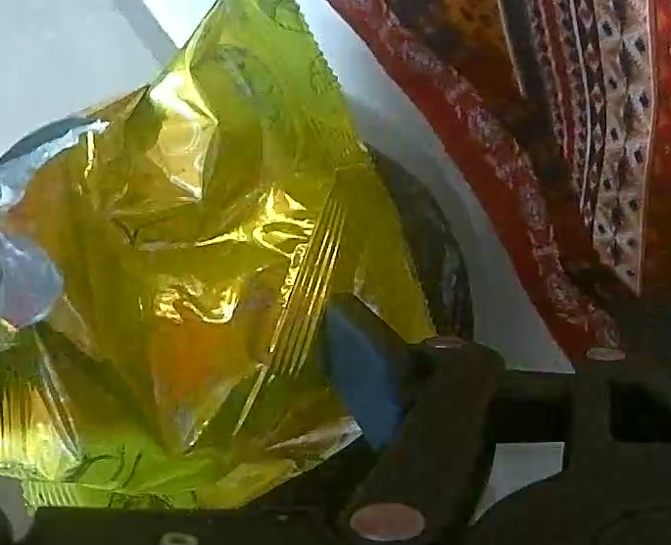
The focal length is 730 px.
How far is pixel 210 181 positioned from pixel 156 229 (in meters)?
0.015

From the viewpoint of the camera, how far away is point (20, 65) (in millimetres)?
790

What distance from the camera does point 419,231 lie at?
0.502 m

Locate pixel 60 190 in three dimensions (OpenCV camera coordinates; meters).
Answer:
(-0.054, -0.016, 0.138)

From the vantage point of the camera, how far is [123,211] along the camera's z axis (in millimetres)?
142

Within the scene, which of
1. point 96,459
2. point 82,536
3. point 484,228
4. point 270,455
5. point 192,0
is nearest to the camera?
point 82,536

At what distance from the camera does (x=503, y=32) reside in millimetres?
332

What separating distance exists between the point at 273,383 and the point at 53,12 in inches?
32.24

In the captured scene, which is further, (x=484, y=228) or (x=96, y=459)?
(x=484, y=228)

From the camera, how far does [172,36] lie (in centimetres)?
77.5

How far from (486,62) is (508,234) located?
12.2 cm

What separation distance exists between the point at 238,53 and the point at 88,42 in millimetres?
745

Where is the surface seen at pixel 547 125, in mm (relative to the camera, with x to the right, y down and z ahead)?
(110, -70, 361)

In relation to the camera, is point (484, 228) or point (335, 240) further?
point (484, 228)

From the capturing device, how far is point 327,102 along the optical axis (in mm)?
167

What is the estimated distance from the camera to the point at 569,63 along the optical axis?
0.315 meters

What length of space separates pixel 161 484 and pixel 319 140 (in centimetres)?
8.1

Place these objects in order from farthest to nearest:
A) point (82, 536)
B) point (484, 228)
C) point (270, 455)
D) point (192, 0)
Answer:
point (192, 0) > point (484, 228) > point (270, 455) > point (82, 536)

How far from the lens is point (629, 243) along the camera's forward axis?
353 mm

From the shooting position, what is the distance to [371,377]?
0.386ft

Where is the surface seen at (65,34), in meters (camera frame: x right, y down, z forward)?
(-0.325, -0.286, 0.811)

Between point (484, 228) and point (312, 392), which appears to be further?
point (484, 228)

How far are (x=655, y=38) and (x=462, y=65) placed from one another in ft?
0.413
